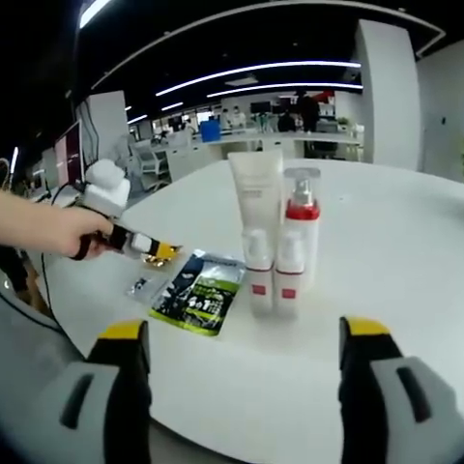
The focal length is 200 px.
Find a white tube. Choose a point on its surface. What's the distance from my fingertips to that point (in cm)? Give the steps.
Where the fingertips would meet: at (260, 313), depth: about 12.8 cm
White tube: at (257, 169), depth: about 21.1 cm
Ahead = object depth - fingertip depth = 21.1 - 12.8 = 8.3 cm
Right of the fingertips: about 0.4 cm
Down from the fingertips: about -12.1 cm
Distance = sqrt(ahead^2 + right^2 + down^2) = sqrt(8.3^2 + 0.4^2 + (-12.1)^2) = 14.7 cm
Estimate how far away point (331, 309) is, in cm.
23.2
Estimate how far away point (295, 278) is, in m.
0.194
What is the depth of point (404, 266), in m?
0.267
